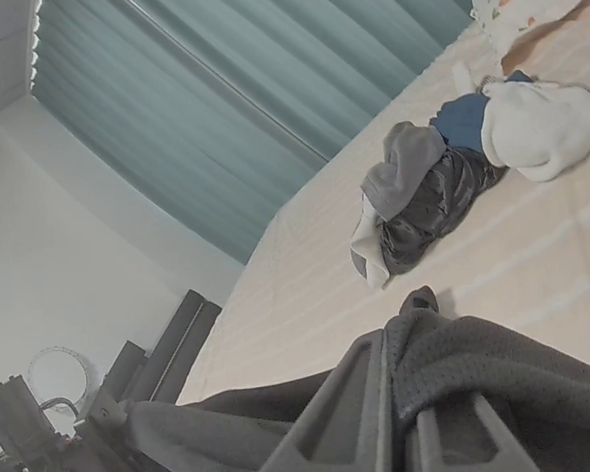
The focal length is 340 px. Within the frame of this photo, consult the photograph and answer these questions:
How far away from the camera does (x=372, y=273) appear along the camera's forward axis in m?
0.554

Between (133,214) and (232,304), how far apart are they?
1.925 metres

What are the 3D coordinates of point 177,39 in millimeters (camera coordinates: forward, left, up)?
(1851, 772, 1132)

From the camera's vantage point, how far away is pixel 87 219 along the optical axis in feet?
9.559

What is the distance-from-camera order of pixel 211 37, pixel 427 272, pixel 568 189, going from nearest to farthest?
pixel 568 189, pixel 427 272, pixel 211 37

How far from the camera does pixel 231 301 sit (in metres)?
1.640

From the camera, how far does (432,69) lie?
3.456 ft

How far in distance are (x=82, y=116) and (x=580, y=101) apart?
3406mm

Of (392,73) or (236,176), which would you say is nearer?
(392,73)

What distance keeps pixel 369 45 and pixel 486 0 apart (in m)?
0.912

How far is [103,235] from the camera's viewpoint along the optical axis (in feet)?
9.798

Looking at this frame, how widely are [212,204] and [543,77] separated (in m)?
2.715

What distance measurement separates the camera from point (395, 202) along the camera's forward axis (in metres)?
0.477

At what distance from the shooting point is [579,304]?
0.750 feet

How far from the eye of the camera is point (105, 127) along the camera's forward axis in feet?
8.883

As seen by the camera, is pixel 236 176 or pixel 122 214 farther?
pixel 122 214

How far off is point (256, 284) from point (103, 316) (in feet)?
7.259

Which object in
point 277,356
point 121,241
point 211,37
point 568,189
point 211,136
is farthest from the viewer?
point 121,241

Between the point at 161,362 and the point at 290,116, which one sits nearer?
the point at 290,116

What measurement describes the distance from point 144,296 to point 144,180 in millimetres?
1029

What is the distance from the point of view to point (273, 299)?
42.37 inches

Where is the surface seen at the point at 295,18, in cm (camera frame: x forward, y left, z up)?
(151.7, 4.3, 108.5)

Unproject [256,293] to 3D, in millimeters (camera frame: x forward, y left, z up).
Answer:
(1330, 149, -218)
